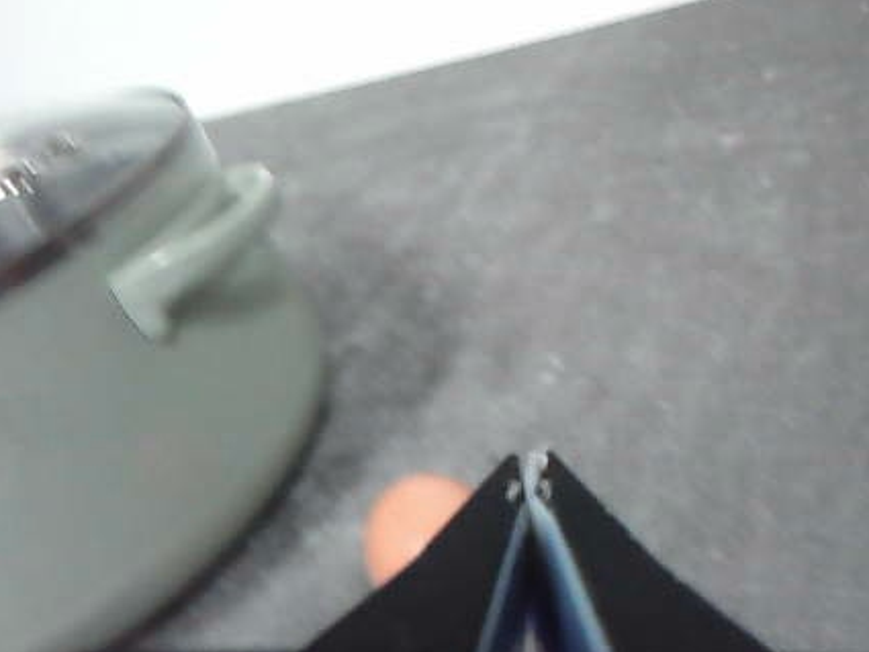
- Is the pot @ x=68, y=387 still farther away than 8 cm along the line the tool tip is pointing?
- yes
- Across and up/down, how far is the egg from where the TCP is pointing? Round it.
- left 3 cm; down 9 cm
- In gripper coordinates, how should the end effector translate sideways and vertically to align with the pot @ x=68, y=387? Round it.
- left 14 cm; down 5 cm
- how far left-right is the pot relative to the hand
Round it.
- left 14 cm
